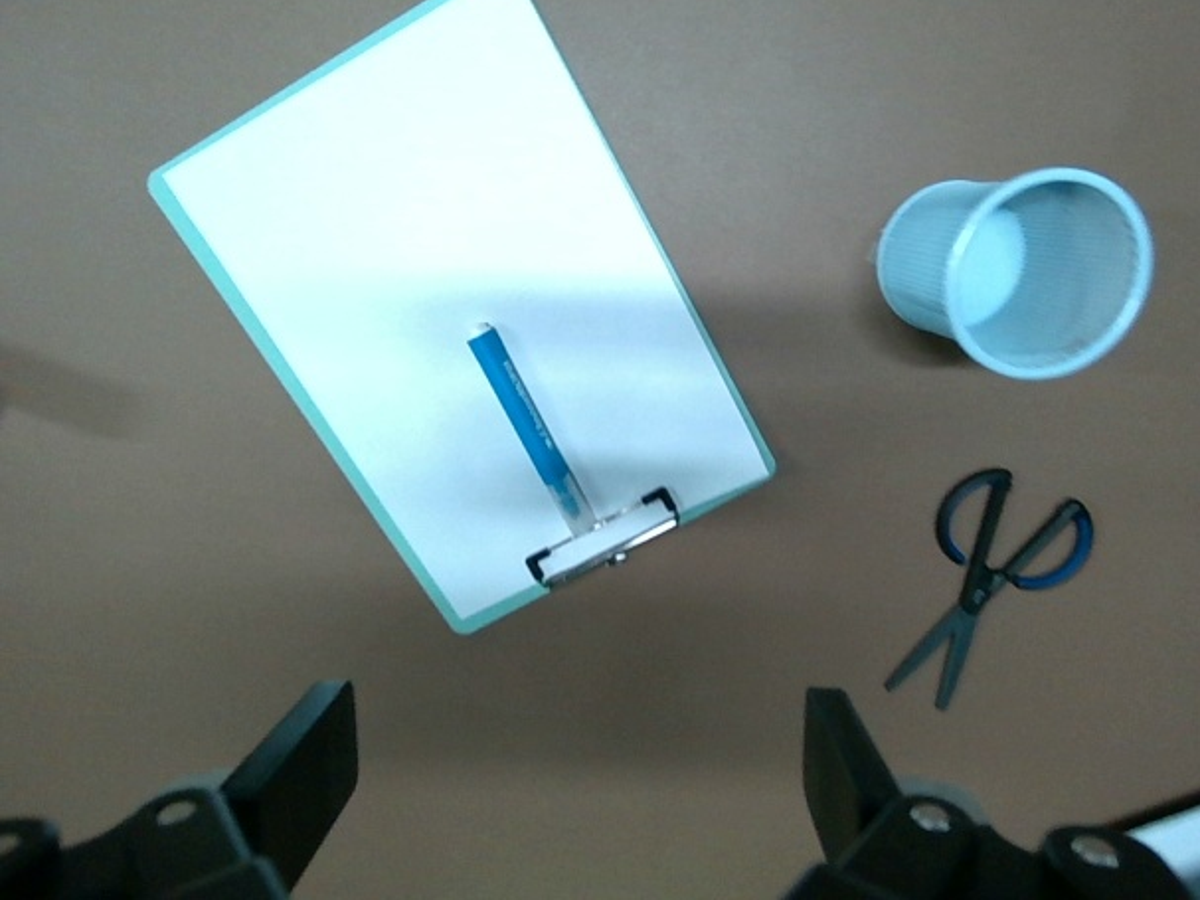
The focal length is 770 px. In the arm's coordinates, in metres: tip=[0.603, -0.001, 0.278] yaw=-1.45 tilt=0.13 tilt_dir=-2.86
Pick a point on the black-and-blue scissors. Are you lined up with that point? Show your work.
Black-and-blue scissors: at (995, 574)
Spot straight below the gripper: (602, 415)
Offset right in the picture ≈ 0.239 m
Offset up in the picture ≈ -0.105 m
Picture right, in the arm's axes = (cos(yaw), sin(yaw)) = (cos(-1.45), sin(-1.45)) = (0.121, -0.993)
Picture up, in the arm's axes = (-sin(yaw), cos(yaw)) = (0.993, 0.121)
Move = offset right × picture right + offset up × picture up = 0.239 × (0.121, -0.993) + (-0.105) × (0.993, 0.121) = (-0.075, -0.250) m
Goal = tip + move = (0.603, -0.001) + (-0.075, -0.250) = (0.528, -0.251) m
Length of the move = √((-0.075)² + (-0.250)²) = 0.261 m
Lined up (within 0.02 m)? 0.261 ≥ 0.02, so no
